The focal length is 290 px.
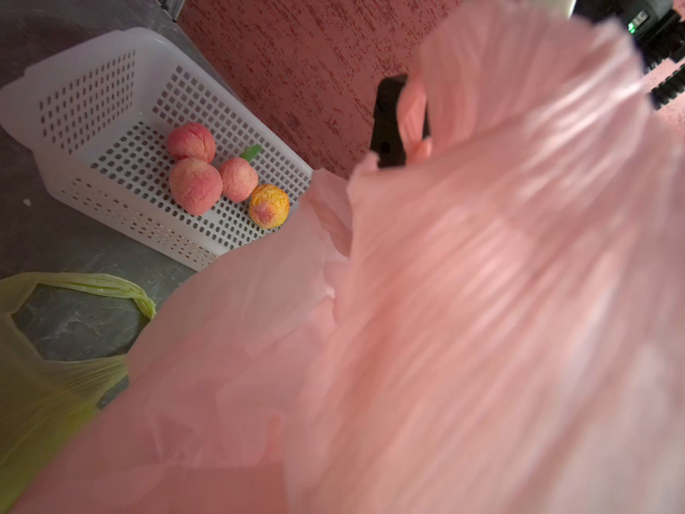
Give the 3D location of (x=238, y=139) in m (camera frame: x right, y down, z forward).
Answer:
(-0.169, -0.182, 0.491)

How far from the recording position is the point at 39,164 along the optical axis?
29.2 cm

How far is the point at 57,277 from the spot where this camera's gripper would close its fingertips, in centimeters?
33.7

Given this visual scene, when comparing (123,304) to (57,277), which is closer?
(57,277)

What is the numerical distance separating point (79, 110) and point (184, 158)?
0.353 feet

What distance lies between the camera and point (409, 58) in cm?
59.7

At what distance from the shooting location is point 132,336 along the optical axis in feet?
1.069

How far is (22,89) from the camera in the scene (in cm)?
26.1

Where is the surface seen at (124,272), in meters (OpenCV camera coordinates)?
(-0.245, 0.016, 0.348)

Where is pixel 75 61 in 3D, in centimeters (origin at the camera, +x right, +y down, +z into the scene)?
(-26.3, -18.2, 30.7)

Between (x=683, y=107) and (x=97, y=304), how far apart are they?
0.983 m

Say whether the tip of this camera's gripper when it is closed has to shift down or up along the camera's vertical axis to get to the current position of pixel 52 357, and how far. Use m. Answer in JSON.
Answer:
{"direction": "down", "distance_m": 0.033}

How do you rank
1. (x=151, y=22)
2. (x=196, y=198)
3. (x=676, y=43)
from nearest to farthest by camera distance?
(x=676, y=43)
(x=196, y=198)
(x=151, y=22)

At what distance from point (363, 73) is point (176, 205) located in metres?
0.470

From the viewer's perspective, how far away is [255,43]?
66.9cm

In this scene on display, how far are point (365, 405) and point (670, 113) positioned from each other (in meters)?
0.841

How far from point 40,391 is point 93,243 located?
0.148 m

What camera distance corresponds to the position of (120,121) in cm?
41.5

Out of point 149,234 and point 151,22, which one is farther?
point 151,22

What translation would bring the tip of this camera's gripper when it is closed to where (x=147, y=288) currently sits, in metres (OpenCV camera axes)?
(-0.234, -0.016, 0.261)

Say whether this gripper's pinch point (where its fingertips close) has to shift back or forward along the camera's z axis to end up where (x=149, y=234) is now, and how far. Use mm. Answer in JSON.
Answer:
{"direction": "forward", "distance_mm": 254}

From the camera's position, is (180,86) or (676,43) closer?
(676,43)

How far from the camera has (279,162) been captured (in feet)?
1.707

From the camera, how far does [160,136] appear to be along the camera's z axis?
46.3 cm

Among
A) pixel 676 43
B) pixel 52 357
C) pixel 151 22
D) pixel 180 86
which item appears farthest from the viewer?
pixel 151 22

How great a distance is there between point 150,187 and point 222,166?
0.327ft

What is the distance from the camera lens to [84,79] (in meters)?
0.321
